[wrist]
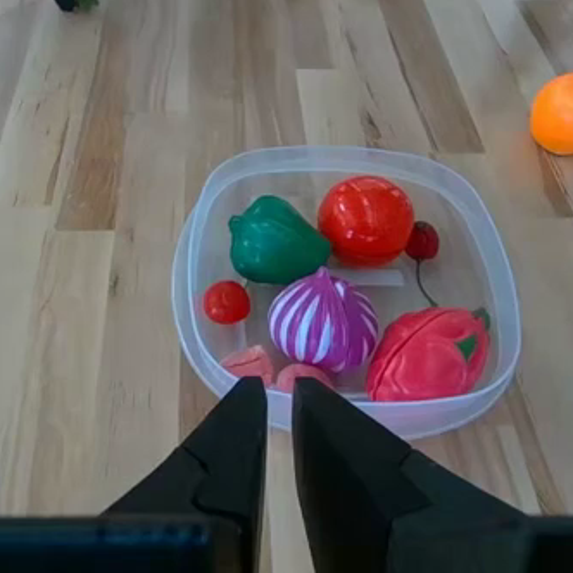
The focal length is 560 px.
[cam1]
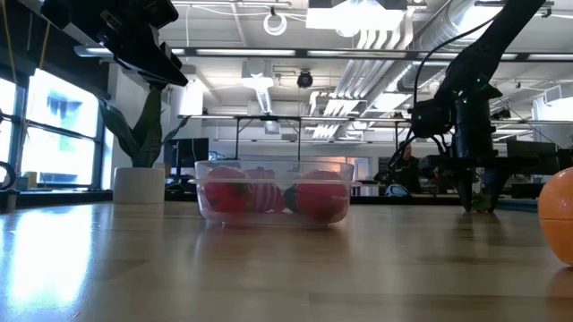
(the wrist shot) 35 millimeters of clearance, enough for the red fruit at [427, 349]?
no

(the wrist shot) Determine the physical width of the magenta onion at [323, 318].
56 millimeters

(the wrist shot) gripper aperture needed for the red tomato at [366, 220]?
55 millimeters

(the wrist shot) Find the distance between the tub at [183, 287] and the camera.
339 millimeters

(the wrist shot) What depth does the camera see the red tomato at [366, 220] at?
311 millimeters

